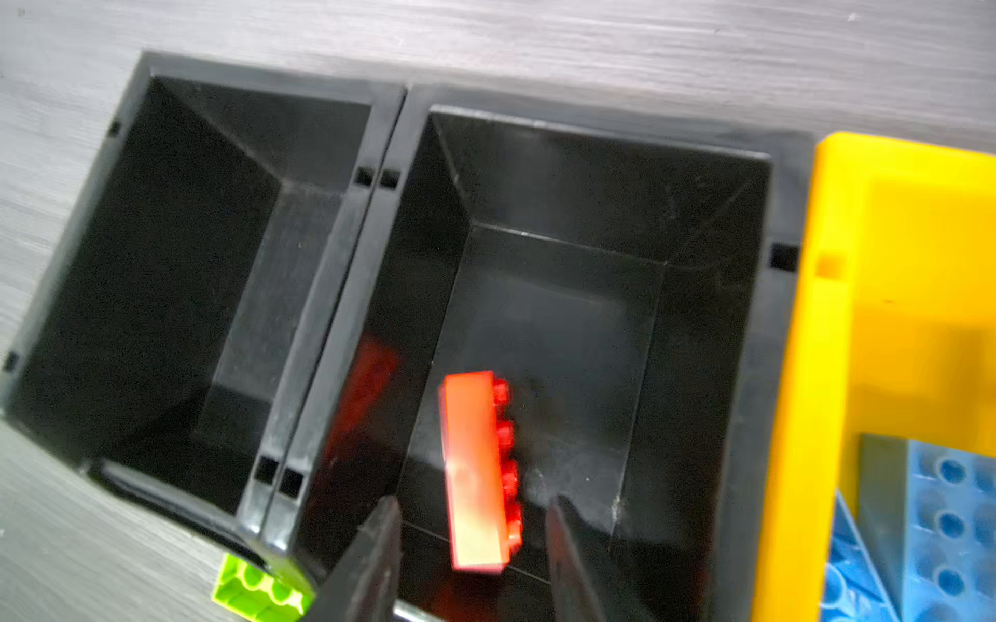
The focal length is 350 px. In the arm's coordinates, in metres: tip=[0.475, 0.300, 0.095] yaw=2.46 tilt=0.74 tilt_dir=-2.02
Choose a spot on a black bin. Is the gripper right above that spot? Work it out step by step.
Black bin: pixel (579, 247)
Where the gripper would land: (491, 489)
Offset right in the image ≈ 0.040 m
Offset up in the image ≈ 0.097 m
Image right, in the arm's axes = (cos(yaw), sin(yaw)) = (cos(2.46), sin(2.46)) = (-0.777, 0.630)
Image up, in the arm's axes = (-sin(yaw), cos(yaw)) = (-0.630, -0.777)
Move = offset right × image right + offset up × image up = 0.040 × (-0.777, 0.630) + 0.097 × (-0.630, -0.777) = (-0.092, -0.050) m
New position = tip + move = (0.475, 0.300) + (-0.092, -0.050) = (0.383, 0.250) m
Distance to move = √((-0.092)² + (-0.050)²) = 0.105 m
Lined up (within 0.02 m)? 0.105 ≥ 0.02, so no
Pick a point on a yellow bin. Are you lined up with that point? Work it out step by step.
Yellow bin: pixel (890, 357)
Where the gripper would land: (491, 489)
Offset right in the image ≈ 0.159 m
Offset up in the image ≈ 0.042 m
Image right, in the arm's axes = (cos(yaw), sin(yaw)) = (cos(2.46), sin(2.46)) = (-0.777, 0.630)
Image up, in the arm's axes = (-sin(yaw), cos(yaw)) = (-0.630, -0.777)
Move = offset right × image right + offset up × image up = 0.159 × (-0.777, 0.630) + 0.042 × (-0.630, -0.777) = (-0.150, 0.068) m
New position = tip + move = (0.475, 0.300) + (-0.150, 0.068) = (0.325, 0.368) m
Distance to move = √((-0.150)² + 0.068²) = 0.165 m
Lined up (within 0.02 m)? 0.165 ≥ 0.02, so no
